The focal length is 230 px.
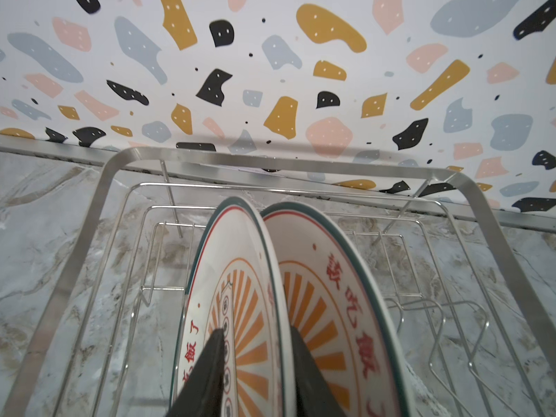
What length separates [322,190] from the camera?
336mm

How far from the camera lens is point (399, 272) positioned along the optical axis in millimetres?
293

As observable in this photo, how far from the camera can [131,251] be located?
241 millimetres

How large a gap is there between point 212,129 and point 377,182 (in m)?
0.24

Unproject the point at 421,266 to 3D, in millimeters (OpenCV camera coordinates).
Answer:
(171, 65, 303)

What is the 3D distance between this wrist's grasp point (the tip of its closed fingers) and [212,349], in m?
0.02

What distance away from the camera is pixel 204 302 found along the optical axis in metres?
0.18

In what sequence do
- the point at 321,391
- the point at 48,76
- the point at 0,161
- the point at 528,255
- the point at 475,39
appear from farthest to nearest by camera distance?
1. the point at 528,255
2. the point at 0,161
3. the point at 48,76
4. the point at 475,39
5. the point at 321,391

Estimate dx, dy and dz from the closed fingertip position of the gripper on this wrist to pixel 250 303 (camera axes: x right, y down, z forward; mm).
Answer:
(-6, -3, 29)

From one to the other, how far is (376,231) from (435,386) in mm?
152

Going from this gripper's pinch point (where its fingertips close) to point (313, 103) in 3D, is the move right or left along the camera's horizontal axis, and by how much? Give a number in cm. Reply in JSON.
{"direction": "right", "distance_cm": 4.6}

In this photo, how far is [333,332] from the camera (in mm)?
102

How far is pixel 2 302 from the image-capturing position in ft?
0.64

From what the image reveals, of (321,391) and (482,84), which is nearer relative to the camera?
(321,391)

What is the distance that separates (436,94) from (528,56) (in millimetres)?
63

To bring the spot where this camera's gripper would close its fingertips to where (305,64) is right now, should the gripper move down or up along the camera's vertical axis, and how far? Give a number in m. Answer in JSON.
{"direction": "up", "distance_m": 0.178}

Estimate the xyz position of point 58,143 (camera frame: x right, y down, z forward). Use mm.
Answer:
(-311, -85, 299)

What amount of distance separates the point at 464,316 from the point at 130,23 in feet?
1.44

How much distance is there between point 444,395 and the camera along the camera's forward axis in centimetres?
23.9

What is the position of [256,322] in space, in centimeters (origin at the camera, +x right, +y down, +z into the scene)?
(-1.1, 5.3, 11.7)

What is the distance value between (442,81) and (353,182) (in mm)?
145

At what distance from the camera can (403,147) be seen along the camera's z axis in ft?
1.00

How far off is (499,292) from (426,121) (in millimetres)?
210

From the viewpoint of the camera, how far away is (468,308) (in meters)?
0.29

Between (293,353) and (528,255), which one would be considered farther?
(528,255)

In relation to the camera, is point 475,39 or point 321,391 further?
point 475,39

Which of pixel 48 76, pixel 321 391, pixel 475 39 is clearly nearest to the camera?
pixel 321 391
